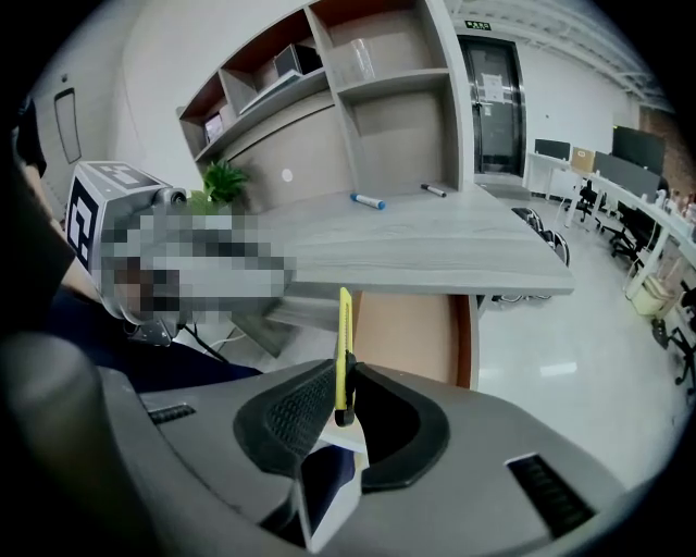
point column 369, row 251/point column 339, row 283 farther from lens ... point column 369, row 251
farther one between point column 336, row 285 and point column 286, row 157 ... point column 286, row 157
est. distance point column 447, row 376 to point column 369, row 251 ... 9 inches
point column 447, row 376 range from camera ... 8 inches
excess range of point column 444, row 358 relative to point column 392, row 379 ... 5 inches
